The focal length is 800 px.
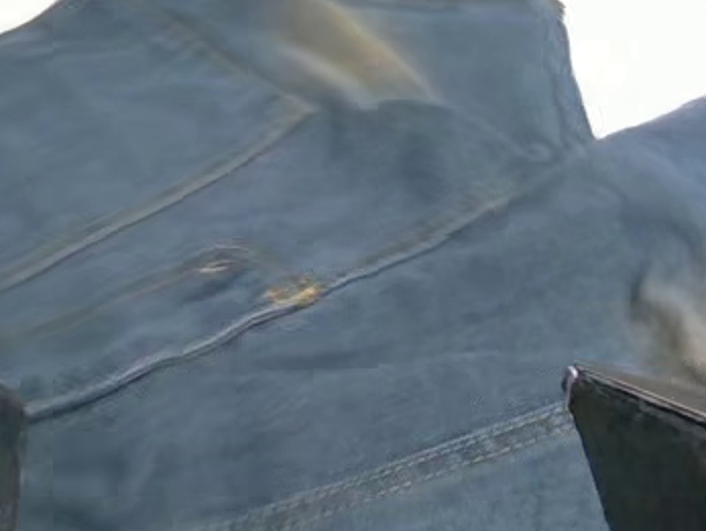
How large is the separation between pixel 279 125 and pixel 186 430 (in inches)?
6.02

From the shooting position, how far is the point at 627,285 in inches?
11.08

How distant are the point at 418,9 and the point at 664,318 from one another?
220mm

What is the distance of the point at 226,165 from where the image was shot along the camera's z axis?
1.033 feet

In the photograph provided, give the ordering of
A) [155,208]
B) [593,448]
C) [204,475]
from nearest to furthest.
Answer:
[593,448]
[204,475]
[155,208]

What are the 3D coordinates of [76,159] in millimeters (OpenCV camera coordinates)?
(-110, -42, 310)

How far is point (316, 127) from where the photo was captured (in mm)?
340

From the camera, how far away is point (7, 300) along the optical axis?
0.259 metres

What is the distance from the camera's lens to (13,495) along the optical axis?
0.091m

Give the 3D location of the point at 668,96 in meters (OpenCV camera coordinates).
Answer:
(0.140, -0.075, 0.385)

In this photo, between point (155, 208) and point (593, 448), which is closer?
point (593, 448)

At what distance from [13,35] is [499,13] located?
0.793 ft

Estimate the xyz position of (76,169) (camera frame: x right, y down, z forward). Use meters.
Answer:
(-0.109, -0.038, 0.306)

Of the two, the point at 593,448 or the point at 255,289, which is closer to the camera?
the point at 593,448

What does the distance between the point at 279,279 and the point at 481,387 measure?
0.076m

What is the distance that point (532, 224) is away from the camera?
0.301 metres

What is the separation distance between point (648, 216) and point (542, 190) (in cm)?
3.8

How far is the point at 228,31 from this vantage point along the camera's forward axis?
0.392 m

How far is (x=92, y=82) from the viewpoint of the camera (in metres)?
0.351

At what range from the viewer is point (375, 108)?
35.2cm

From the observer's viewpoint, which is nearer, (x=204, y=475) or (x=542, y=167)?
(x=204, y=475)

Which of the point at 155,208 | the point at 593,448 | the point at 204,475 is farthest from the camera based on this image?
the point at 155,208

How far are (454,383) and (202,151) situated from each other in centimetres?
14.2
